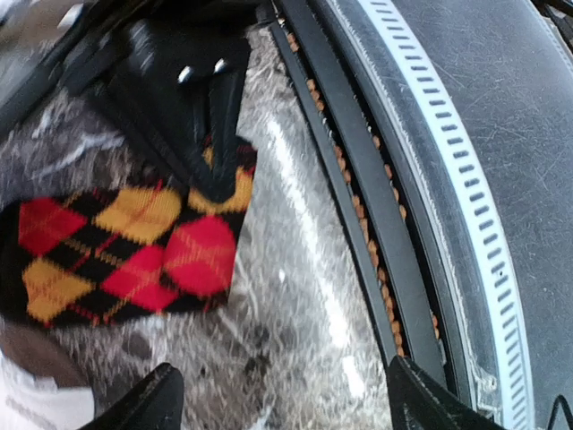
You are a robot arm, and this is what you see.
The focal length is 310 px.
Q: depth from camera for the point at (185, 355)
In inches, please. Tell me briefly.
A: Roughly 5.7 inches from the viewpoint.
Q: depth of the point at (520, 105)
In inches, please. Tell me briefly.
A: Looks like 8.9 inches.
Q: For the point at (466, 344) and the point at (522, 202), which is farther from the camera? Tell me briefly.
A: the point at (522, 202)
